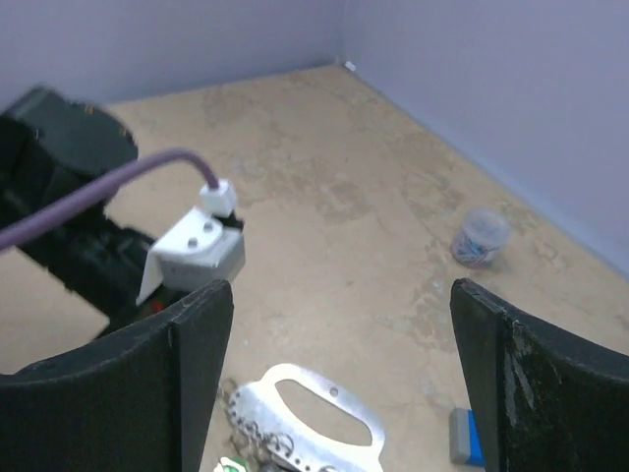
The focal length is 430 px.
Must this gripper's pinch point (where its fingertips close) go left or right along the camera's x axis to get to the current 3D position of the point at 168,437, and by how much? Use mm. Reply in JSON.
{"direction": "left", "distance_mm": 42}

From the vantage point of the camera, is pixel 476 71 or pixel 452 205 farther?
pixel 476 71

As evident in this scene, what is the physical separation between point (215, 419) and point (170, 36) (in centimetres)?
60.6

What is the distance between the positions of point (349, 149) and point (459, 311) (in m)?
0.56

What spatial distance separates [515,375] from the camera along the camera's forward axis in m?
0.09

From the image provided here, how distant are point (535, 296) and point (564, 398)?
49.3 centimetres

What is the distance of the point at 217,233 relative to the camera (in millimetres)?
270

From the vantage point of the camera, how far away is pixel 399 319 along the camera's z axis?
0.46 m

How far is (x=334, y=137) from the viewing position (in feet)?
2.29

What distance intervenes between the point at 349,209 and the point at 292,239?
97mm

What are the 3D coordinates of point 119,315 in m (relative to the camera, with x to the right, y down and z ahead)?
(-0.130, 0.053, 0.293)

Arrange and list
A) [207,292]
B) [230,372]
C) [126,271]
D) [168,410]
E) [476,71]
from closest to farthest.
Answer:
[168,410], [207,292], [126,271], [230,372], [476,71]

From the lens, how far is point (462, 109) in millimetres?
715

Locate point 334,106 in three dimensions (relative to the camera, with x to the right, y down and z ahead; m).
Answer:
(0.037, -0.230, 0.765)

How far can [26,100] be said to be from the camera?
24.6 cm

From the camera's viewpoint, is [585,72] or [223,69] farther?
[223,69]

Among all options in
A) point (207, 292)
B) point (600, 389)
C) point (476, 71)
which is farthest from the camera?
point (476, 71)

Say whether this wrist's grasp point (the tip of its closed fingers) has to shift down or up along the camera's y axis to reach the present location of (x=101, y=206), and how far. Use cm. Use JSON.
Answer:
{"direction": "up", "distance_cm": 3.6}

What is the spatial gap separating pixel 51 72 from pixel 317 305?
52.8cm

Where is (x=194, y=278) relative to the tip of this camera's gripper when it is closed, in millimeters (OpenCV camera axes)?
(-83, 8, 117)

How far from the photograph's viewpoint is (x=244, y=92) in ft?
2.50

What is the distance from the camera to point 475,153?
2.311 feet

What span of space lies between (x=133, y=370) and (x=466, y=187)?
0.63m

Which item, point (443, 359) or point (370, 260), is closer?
point (443, 359)

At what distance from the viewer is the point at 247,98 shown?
0.75 m

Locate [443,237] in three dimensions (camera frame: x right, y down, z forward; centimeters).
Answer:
(17.3, 0.2, 55.9)

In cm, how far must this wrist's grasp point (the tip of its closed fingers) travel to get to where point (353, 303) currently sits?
32.9
